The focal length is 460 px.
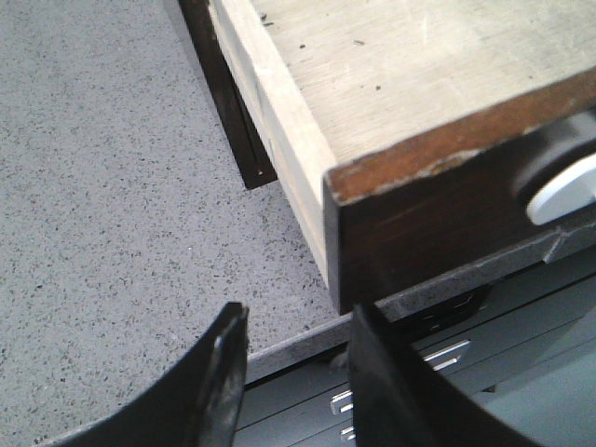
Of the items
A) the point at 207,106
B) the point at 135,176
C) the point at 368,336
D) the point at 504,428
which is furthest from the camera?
the point at 207,106

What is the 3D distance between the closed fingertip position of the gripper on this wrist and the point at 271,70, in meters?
0.07

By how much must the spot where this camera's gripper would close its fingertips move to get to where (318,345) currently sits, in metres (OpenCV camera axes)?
(0.012, 0.051, 0.160)

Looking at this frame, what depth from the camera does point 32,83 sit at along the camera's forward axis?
421mm

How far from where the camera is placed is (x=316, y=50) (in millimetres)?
229

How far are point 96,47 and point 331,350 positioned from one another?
1.168 feet

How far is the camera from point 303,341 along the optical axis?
26.7cm

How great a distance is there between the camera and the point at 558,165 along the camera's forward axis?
0.11 m

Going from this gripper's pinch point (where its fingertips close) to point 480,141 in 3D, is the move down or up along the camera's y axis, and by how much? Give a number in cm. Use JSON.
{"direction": "up", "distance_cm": 4.6}

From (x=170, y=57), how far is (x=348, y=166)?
37.2cm

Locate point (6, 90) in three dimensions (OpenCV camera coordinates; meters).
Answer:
(-0.265, -0.103, 0.420)

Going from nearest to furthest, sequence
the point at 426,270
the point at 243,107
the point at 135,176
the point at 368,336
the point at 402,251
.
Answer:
the point at 368,336 < the point at 402,251 < the point at 426,270 < the point at 243,107 < the point at 135,176

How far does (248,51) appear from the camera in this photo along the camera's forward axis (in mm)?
137

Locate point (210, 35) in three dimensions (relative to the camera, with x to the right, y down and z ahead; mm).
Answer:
(-43, -84, 228)

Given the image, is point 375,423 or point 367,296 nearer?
point 375,423

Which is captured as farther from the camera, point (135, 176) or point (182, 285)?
point (135, 176)

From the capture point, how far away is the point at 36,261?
12.41 inches

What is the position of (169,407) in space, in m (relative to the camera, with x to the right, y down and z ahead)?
(-0.020, 0.030, 0.070)

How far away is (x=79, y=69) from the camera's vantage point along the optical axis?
425 mm

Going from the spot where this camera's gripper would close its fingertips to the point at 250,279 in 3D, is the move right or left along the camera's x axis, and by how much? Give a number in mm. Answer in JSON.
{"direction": "left", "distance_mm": 30}

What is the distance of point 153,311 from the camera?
28.5 cm

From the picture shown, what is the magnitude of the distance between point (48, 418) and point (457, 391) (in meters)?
0.26

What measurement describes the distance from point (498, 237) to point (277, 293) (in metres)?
0.16

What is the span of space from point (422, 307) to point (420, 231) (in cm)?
19.0

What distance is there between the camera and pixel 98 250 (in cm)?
31.4

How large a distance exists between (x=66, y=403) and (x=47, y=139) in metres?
0.22

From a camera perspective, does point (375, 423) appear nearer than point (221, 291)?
Yes
